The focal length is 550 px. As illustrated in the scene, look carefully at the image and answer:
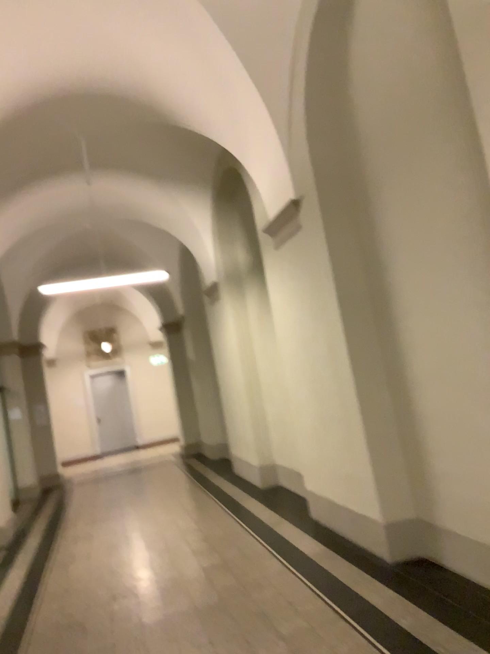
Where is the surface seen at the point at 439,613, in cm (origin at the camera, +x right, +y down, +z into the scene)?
(119, 179, 335)

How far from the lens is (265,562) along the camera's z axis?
190 inches

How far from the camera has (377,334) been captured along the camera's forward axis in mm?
4336

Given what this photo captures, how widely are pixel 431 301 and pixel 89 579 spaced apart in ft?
12.6

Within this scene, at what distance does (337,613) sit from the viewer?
11.7ft

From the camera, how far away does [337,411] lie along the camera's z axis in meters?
4.86

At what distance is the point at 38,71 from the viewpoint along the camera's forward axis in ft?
15.6

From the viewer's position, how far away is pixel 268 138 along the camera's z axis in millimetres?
4938

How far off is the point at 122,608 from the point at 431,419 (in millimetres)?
2805

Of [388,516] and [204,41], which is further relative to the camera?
[204,41]

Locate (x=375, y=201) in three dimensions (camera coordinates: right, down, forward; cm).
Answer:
(101, -91, 421)

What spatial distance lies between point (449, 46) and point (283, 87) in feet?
5.60

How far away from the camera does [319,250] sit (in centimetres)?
469

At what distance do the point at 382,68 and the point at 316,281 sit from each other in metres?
1.78

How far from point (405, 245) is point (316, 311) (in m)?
1.30

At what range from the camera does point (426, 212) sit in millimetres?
3570

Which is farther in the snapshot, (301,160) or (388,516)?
(301,160)

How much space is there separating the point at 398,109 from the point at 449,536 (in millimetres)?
2976

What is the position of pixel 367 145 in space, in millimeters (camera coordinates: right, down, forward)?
(947, -1332, 4188)

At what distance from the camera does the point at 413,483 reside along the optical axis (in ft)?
13.9
